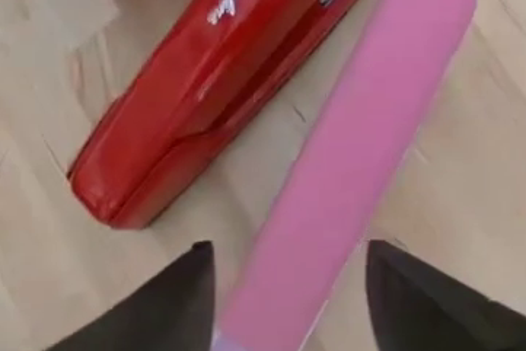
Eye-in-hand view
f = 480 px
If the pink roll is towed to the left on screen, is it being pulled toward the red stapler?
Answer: Yes
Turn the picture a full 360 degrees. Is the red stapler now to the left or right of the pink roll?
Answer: Left
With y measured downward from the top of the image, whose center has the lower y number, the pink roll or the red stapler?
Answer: The red stapler
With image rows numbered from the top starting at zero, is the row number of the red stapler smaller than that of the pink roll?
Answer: Yes
